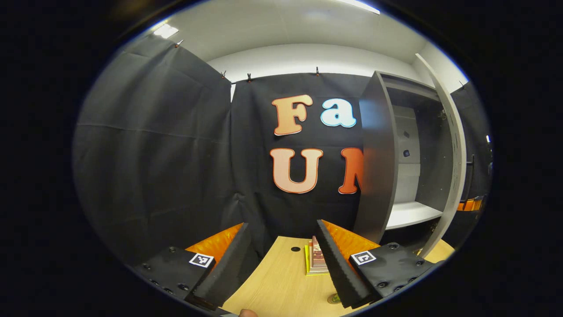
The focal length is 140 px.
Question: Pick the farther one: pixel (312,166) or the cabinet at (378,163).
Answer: Comparing the cabinet at (378,163) and pixel (312,166), the more distant object is pixel (312,166).

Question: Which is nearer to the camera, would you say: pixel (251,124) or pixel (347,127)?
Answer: From the camera's viewpoint, the closer of pixel (251,124) and pixel (347,127) is pixel (347,127).

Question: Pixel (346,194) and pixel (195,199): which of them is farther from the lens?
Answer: Between pixel (346,194) and pixel (195,199), the greater distance from the camera belongs to pixel (346,194).

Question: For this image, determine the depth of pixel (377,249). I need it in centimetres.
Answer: From the viewpoint of this photo, pixel (377,249) is 6.3 cm away.

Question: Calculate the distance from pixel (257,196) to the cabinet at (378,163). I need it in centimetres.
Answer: The distance of pixel (257,196) from the cabinet at (378,163) is about 81.7 cm.

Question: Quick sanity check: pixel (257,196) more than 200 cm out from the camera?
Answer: no

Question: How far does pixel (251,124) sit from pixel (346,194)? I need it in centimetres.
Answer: The real-world distance between pixel (346,194) and pixel (251,124) is approximately 84.4 cm.

